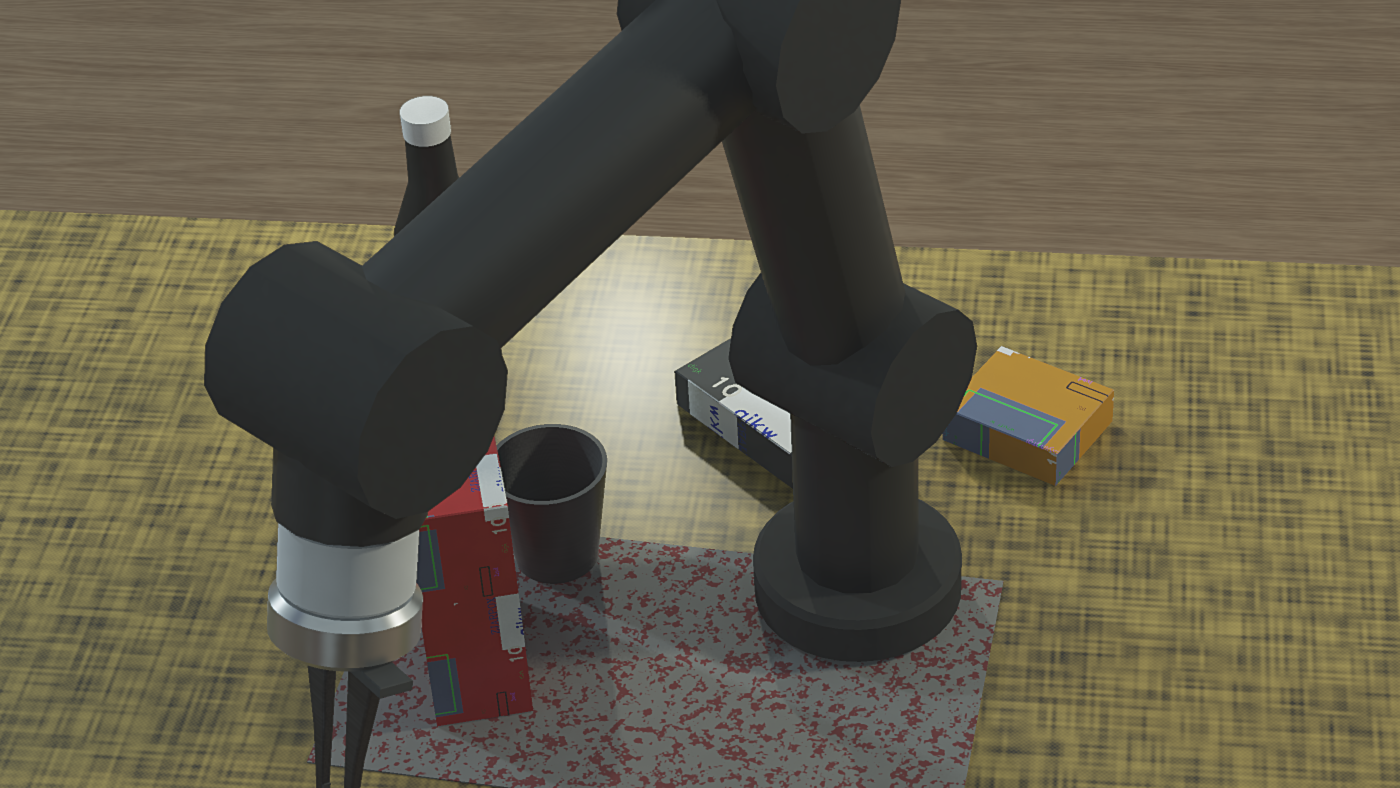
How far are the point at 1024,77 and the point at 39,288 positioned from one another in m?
1.573

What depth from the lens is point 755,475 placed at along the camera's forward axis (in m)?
1.896

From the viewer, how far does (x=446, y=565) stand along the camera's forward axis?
1657 millimetres

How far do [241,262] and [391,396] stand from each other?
808 mm

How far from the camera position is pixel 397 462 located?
134.0cm

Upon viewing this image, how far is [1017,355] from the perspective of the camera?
1930 millimetres

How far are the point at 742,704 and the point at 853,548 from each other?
114 mm

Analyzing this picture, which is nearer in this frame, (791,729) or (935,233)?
(791,729)

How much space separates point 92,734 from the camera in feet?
5.741

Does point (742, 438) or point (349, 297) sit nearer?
point (349, 297)

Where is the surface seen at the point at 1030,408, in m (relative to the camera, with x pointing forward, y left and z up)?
(1.889, -0.213, -0.009)

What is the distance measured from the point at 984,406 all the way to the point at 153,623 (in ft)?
1.787

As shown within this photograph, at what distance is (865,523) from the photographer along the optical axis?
1720 millimetres

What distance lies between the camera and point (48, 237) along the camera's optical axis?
213.0 cm

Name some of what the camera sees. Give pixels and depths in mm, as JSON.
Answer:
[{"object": "cup", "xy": [554, 499], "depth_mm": 1851}]

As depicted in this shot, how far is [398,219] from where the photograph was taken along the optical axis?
6.147 ft

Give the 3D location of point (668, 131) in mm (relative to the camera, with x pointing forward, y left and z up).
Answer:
(1408, 15, 126)

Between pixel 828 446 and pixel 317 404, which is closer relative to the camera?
pixel 317 404
